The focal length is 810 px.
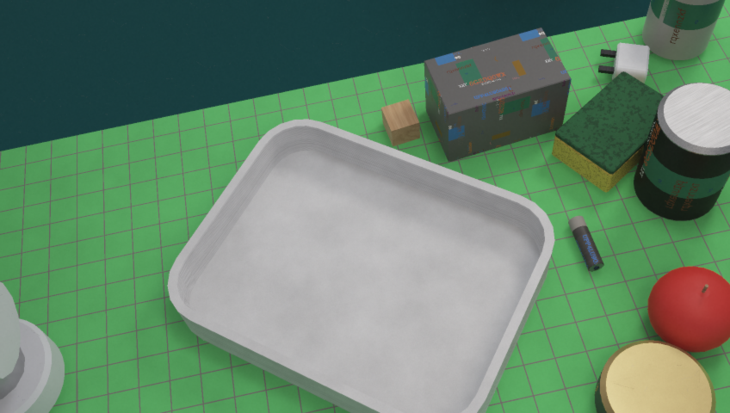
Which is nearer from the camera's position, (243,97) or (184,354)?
(184,354)

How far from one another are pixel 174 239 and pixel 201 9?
1200 millimetres

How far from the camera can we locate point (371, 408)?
61.6 centimetres

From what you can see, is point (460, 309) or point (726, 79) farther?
point (726, 79)

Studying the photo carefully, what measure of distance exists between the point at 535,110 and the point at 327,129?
0.195 metres

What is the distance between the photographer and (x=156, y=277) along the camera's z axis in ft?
2.435

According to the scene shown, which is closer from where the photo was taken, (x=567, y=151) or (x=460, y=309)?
(x=460, y=309)

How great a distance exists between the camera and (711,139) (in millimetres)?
637

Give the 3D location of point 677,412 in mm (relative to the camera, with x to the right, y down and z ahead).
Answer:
(233, 154, 601)

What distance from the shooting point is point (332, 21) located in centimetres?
178.6

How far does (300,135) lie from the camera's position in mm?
779

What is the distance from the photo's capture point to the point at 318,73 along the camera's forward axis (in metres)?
1.709

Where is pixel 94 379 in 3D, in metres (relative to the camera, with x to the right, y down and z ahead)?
(-0.233, 0.149, 0.694)

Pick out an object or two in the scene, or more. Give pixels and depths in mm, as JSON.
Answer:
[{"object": "box", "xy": [496, 94], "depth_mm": 724}, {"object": "battery", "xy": [585, 243], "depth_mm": 706}, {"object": "can", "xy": [686, 153], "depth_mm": 642}, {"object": "sponge", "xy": [609, 132], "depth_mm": 738}]

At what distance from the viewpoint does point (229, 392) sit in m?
0.677

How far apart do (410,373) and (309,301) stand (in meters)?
0.111

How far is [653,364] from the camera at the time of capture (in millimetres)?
622

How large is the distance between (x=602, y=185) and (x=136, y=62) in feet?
4.244
